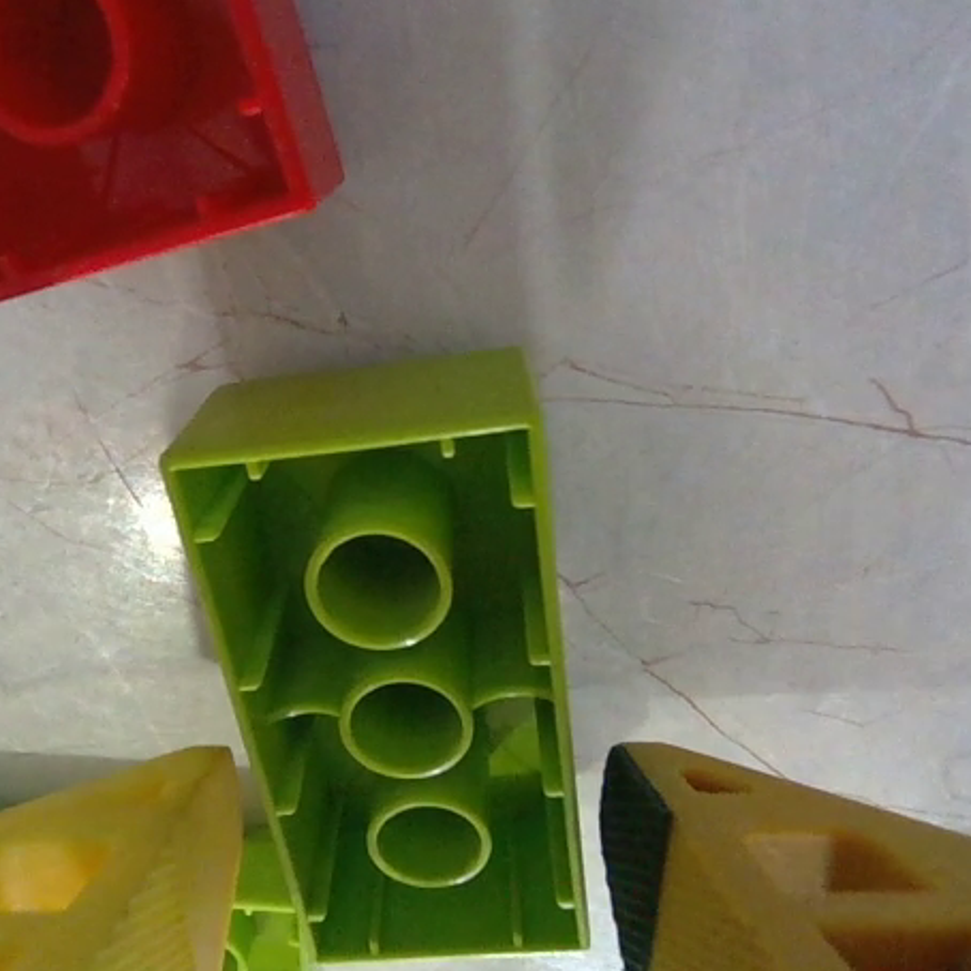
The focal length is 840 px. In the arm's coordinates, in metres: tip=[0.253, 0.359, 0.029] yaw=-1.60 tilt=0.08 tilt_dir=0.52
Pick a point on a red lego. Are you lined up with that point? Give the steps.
Red lego: pixel (56, 118)
Going straight down, the gripper lands at: (422, 790)
Offset right in the image ≈ -0.026 m
Offset up in the image ≈ 0.068 m
Image right, in the arm's axes = (cos(yaw), sin(yaw)) = (cos(-1.60), sin(-1.60)) = (-0.029, -1.000)
Image up, in the arm's axes = (-sin(yaw), cos(yaw)) = (1.000, -0.029)
Move = offset right × image right + offset up × image up = -0.026 × (-0.029, -1.000) + 0.068 × (1.000, -0.029) = (0.069, 0.024) m
New position = tip + move = (0.253, 0.359) + (0.069, 0.024) = (0.322, 0.383) m
Distance to move = √(0.069² + 0.024²) = 0.073 m
Lined up (within 0.02 m)? 0.073 ≥ 0.02, so no
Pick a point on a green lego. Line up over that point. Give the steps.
Green lego: pixel (364, 512)
Going straight down, the gripper lands at: (422, 790)
Offset right in the image ≈ -0.004 m
Offset up in the image ≈ 0.037 m
Image right, in the arm's axes = (cos(yaw), sin(yaw)) = (cos(-1.60), sin(-1.60)) = (-0.029, -1.000)
Image up, in the arm's axes = (-sin(yaw), cos(yaw)) = (1.000, -0.029)
Move = offset right × image right + offset up × image up = -0.004 × (-0.029, -1.000) + 0.037 × (1.000, -0.029) = (0.037, 0.003) m
New position = tip + move = (0.253, 0.359) + (0.037, 0.003) = (0.290, 0.362) m
Distance to move = √(0.037² + 0.003²) = 0.037 m
Lined up before the move (within 0.02 m)? 0.037 ≥ 0.02, so no
